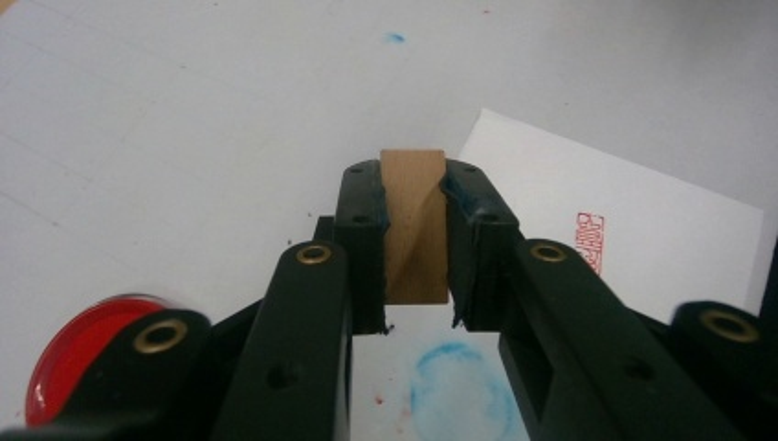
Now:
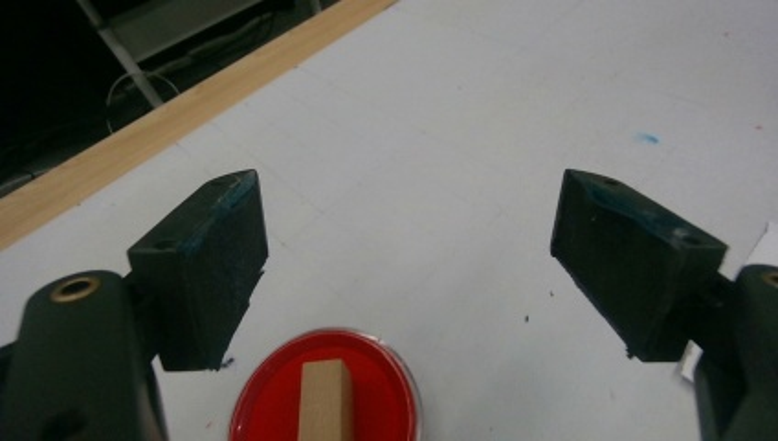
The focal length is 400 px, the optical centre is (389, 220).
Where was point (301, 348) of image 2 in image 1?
[82, 324]
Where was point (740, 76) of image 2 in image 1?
out of view
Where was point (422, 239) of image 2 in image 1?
[193, 187]
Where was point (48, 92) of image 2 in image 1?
out of view
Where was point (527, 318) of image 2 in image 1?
[290, 241]
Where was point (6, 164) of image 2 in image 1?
out of view
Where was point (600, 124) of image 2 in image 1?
[354, 27]
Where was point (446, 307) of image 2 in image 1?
[220, 248]
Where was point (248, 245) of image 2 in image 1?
on the gripper
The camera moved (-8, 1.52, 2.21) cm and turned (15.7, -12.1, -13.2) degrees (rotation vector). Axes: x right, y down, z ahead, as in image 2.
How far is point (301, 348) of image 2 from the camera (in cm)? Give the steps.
Same point in image 1: (82, 324)
Lens distortion: small
With the camera's turn undone = (82, 324) rotated by (-15.7, 12.1, 13.2) degrees = (154, 365)
Parallax in x = 154 − 301 = -147 px
Pixels from centre = 154 − 389 = -235 px
Depth = (focal length × move right − pixels from centre × move ahead) / parallax = (400 × (-8) − (-235) × 2.21) / (-147) = (-3200 − (-519.35)) / (-147) = -2680.65 / (-147) = 18.2 cm
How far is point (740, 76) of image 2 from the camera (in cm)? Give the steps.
Same point in image 1: out of view, so can't triangulate
Depth by eye ≈ 25.8 cm
